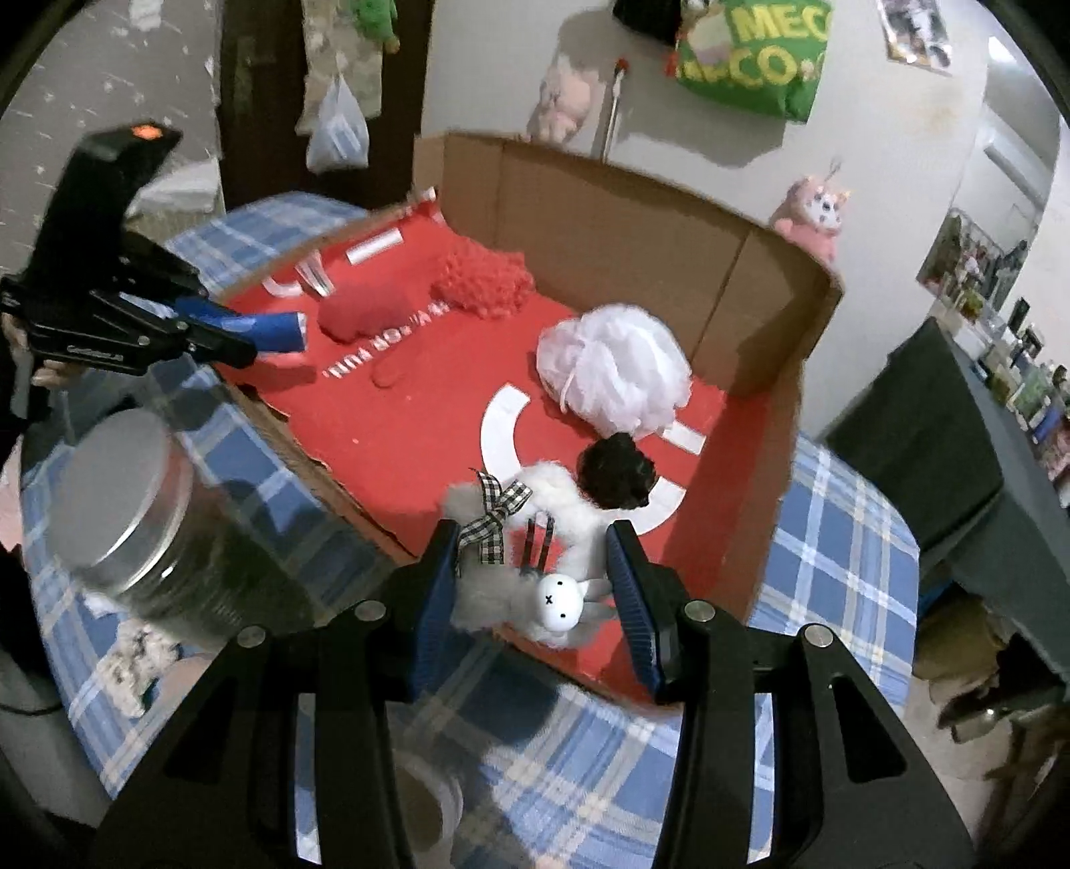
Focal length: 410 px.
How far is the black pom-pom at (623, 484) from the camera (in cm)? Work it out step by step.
Actual span ≈ 4.6 cm
Edge pixels: (590, 445), (643, 506)
Apparent span = sqrt((643 - 590)^2 + (506 - 445)^2) = 81 px
Distance = focal length * actual span / apparent span = 410 * 4.6 / 81 = 23.3 cm
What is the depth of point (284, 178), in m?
0.972
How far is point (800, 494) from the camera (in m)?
0.259
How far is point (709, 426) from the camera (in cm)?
28.9
